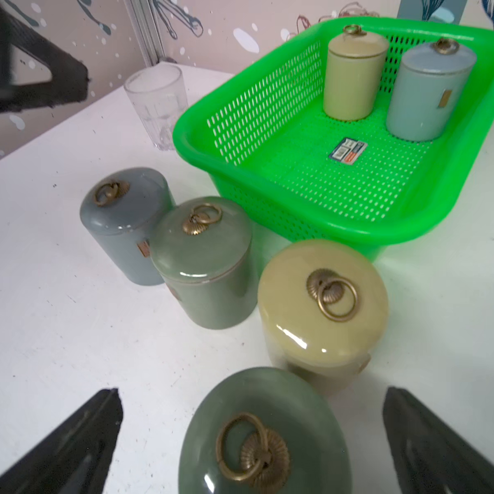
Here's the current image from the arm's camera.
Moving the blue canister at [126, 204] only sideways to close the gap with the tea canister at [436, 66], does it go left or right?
right
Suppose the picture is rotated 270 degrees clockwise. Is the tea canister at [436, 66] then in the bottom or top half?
top
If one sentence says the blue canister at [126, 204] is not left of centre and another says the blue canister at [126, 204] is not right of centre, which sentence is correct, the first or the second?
the second
